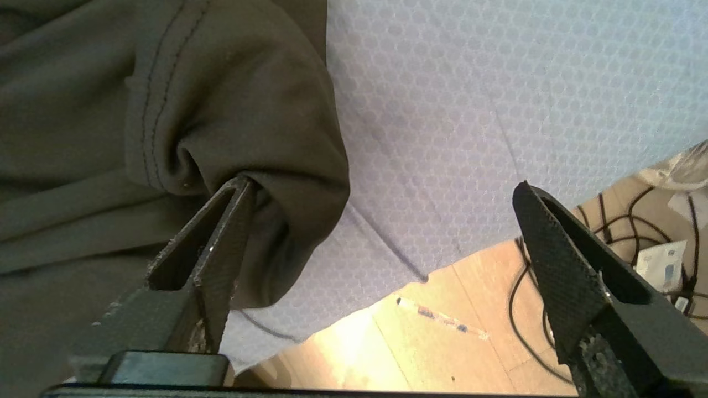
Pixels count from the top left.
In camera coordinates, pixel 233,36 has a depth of 0.137 m.
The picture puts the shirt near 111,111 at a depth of 0.161 m.
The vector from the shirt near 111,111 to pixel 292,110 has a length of 0.087 m.
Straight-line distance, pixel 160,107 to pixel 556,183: 0.225 m.
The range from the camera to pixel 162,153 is 0.148 m.
